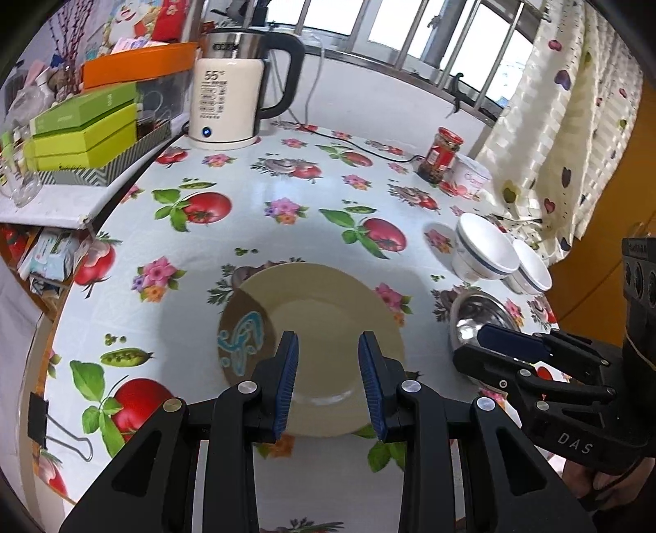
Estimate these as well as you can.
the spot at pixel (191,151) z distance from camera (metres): 0.375
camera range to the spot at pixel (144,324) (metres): 0.182
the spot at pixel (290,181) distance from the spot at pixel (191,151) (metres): 0.208
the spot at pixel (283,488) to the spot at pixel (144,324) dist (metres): 0.180
